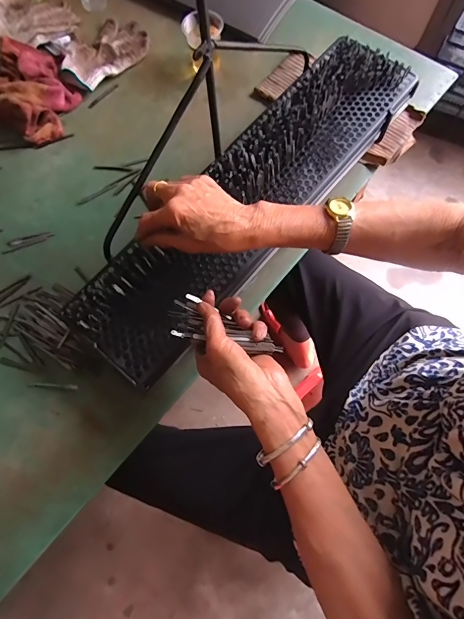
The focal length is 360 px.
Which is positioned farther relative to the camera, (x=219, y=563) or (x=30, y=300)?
(x=219, y=563)

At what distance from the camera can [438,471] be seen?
0.29 meters

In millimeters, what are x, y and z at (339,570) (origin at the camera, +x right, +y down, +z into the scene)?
(85, 206, 282)

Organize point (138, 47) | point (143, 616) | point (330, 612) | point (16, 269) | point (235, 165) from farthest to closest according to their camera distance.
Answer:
point (143, 616) > point (138, 47) > point (16, 269) > point (235, 165) > point (330, 612)

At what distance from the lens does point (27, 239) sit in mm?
549

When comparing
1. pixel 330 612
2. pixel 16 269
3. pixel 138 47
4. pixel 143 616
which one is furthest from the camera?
pixel 143 616

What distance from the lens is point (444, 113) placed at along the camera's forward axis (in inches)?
49.93

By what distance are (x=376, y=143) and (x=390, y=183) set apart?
818 millimetres

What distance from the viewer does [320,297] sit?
1.956ft

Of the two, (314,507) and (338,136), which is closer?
(314,507)

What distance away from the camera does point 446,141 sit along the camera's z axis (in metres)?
1.34

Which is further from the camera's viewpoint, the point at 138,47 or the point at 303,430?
the point at 138,47

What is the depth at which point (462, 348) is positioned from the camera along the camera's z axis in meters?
0.44

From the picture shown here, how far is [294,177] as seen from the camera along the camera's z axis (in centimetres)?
49.9

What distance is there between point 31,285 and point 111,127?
30.3cm

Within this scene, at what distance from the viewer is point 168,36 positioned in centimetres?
66.5

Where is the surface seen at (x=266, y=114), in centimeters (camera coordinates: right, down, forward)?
(5.0, -28.4, 52.0)

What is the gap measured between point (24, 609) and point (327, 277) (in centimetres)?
104.4

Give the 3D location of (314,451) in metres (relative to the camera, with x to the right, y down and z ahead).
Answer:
(0.073, 0.124, 0.313)

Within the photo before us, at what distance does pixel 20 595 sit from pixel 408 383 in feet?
3.40

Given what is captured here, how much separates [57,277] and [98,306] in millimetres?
146

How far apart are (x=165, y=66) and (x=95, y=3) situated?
23.5cm

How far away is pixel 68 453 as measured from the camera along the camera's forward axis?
17.44 inches
